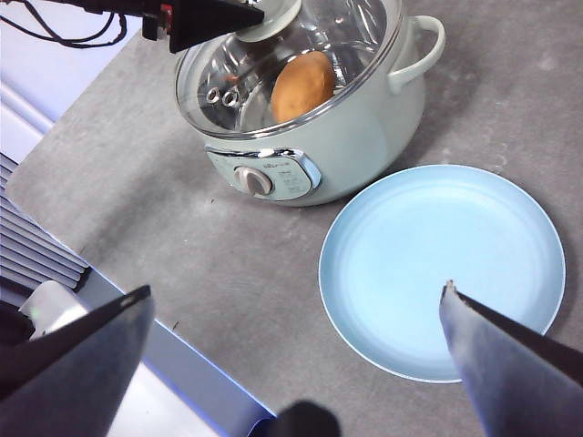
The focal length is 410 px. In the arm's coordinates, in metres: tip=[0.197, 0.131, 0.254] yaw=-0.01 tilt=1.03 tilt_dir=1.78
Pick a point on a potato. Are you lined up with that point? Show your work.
Potato: pixel (304, 84)
Where the gripper would land, going straight down: (403, 422)
Offset right in the image ≈ -0.041 m
Offset up in the image ≈ 0.292 m
Image right, in the arm's axes = (cos(yaw), sin(yaw)) = (cos(-0.01), sin(-0.01)) = (1.000, -0.010)
Image up, in the arm's axes = (-sin(yaw), cos(yaw)) = (0.010, 1.000)
Move = offset right × image right + offset up × image up = -0.041 × (1.000, -0.010) + 0.292 × (0.010, 1.000) = (-0.038, 0.292) m
Goal = tip + move = (0.197, 0.131) + (-0.038, 0.292) = (0.159, 0.423) m
Distance to move = √((-0.038)² + 0.292²) = 0.294 m
Lined up (within 0.02 m)? 0.294 ≥ 0.02, so no
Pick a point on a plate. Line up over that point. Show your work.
Plate: pixel (430, 225)
Where the gripper would land, going straight down: (403, 422)
Offset right in the image ≈ 0.051 m
Offset up in the image ≈ 0.165 m
Image right, in the arm's axes = (cos(yaw), sin(yaw)) = (cos(-0.01), sin(-0.01)) = (1.000, -0.010)
Image up, in the arm's axes = (-sin(yaw), cos(yaw)) = (0.010, 1.000)
Move = offset right × image right + offset up × image up = 0.051 × (1.000, -0.010) + 0.165 × (0.010, 1.000) = (0.053, 0.164) m
Goal = tip + move = (0.197, 0.131) + (0.053, 0.164) = (0.250, 0.295) m
Distance to move = √(0.053² + 0.164²) = 0.172 m
Lined up before moving (within 0.02 m)? 0.172 ≥ 0.02, so no
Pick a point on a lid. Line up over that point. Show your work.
Lid: pixel (228, 75)
Where the gripper would land, going straight down: (403, 422)
Offset right in the image ≈ -0.130 m
Offset up in the image ≈ 0.342 m
Image right, in the arm's axes = (cos(yaw), sin(yaw)) = (cos(-0.01), sin(-0.01)) = (1.000, -0.010)
Image up, in the arm's axes = (-sin(yaw), cos(yaw)) = (0.010, 1.000)
Move = offset right × image right + offset up × image up = -0.130 × (1.000, -0.010) + 0.342 × (0.010, 1.000) = (-0.127, 0.343) m
Goal = tip + move = (0.197, 0.131) + (-0.127, 0.343) = (0.070, 0.474) m
Distance to move = √((-0.127)² + 0.343²) = 0.366 m
Lined up before moving (within 0.02 m)? 0.366 ≥ 0.02, so no
